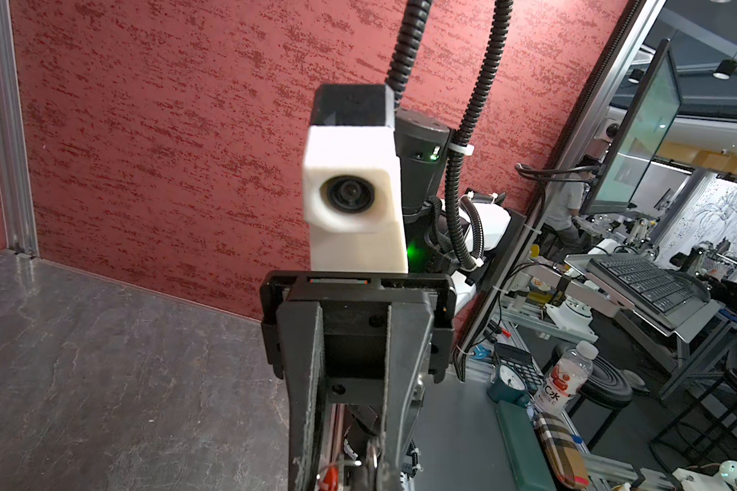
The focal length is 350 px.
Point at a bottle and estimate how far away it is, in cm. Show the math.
Pixel: (569, 374)
Edges: (543, 409), (591, 343)
Size in the image = sqrt((591 - 543)^2 + (409 - 343)^2) = 82 px
True size ≈ 17.5 cm
Depth = focal length * true size / size in the image = 350 * 17.5 / 82 = 74.7 cm
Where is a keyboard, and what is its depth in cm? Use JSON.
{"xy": [657, 291], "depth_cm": 57.6}
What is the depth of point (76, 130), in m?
0.660
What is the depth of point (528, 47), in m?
0.609
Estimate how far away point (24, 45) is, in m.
0.599
